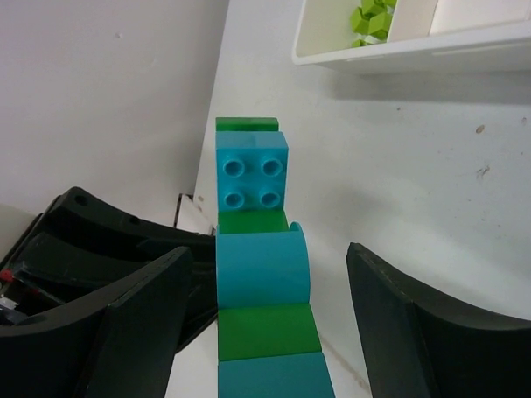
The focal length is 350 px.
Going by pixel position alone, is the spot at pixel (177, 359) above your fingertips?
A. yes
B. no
B
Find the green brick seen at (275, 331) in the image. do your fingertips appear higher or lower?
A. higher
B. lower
A
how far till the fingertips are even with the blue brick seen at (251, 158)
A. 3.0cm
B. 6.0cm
A
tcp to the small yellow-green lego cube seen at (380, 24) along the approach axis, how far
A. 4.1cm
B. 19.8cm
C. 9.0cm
B
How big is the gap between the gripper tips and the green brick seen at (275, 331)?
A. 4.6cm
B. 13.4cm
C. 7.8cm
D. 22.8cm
A
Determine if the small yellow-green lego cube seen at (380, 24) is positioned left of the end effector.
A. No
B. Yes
A
